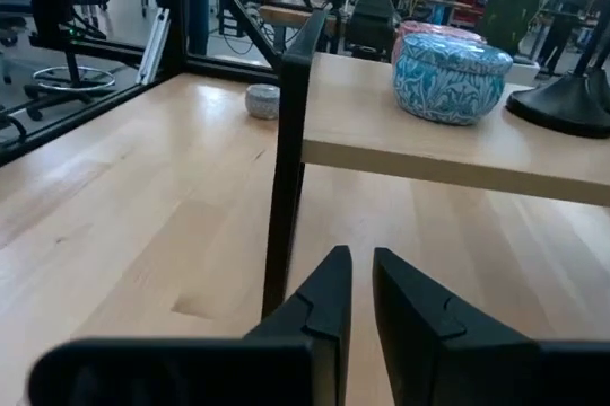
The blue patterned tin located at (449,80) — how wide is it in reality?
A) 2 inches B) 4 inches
A
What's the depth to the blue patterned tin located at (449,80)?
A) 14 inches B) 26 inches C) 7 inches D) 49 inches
C
